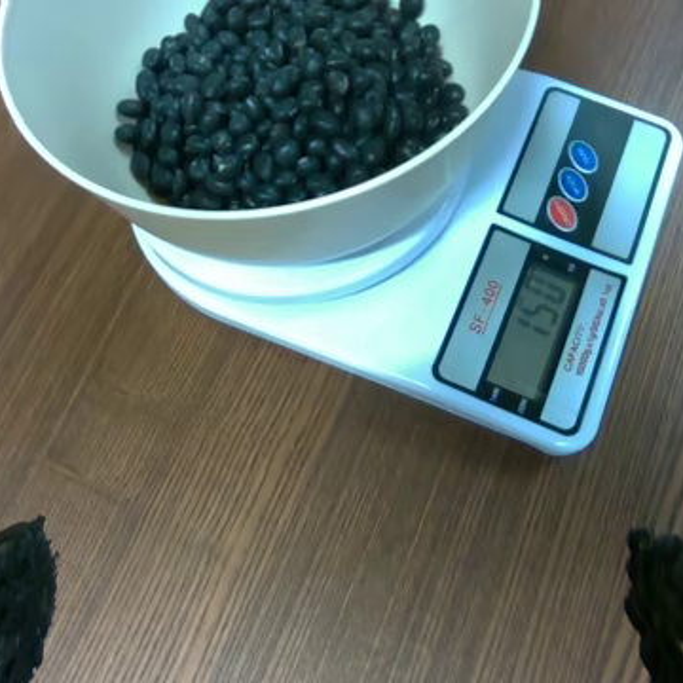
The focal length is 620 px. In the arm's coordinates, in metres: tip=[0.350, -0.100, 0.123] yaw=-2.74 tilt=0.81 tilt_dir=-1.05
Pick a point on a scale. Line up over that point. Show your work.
Scale: at (313, 332)
Going straight down, the gripper lands at: (398, 564)
Gap right in the image ≈ -0.030 m
Gap up in the image ≈ 0.082 m
Image right, in the arm's axes = (cos(yaw), sin(yaw)) = (cos(-2.74), sin(-2.74)) = (-0.920, -0.391)
Image up, in the arm's axes = (-sin(yaw), cos(yaw)) = (0.391, -0.920)
Move = gap right · image right + gap up · image up = -0.030 · (-0.920, -0.391) + 0.082 · (0.391, -0.920) = (0.060, -0.064) m
Target = tip + move = (0.350, -0.100) + (0.060, -0.064) = (0.410, -0.164) m
Distance to move = √(0.060² + (-0.064)²) = 0.088 m
Lined up already (within 0.02 m)? 0.088 ≥ 0.02, so no
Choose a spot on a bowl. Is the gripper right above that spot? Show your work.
Bowl: at (319, 207)
Going straight down, the gripper lands at: (398, 564)
Gap right in the image ≈ -0.013 m
Gap up in the image ≈ 0.084 m
Image right, in the arm's axes = (cos(yaw), sin(yaw)) = (cos(-2.74), sin(-2.74)) = (-0.920, -0.391)
Image up, in the arm's axes = (-sin(yaw), cos(yaw)) = (0.391, -0.920)
Move = gap right · image right + gap up · image up = -0.013 · (-0.920, -0.391) + 0.084 · (0.391, -0.920) = (0.045, -0.072) m
Target = tip + move = (0.350, -0.100) + (0.045, -0.072) = (0.395, -0.172) m
Distance to move = √(0.045² + (-0.072)²) = 0.085 m
Lined up (within 0.02 m)? 0.085 ≥ 0.02, so no
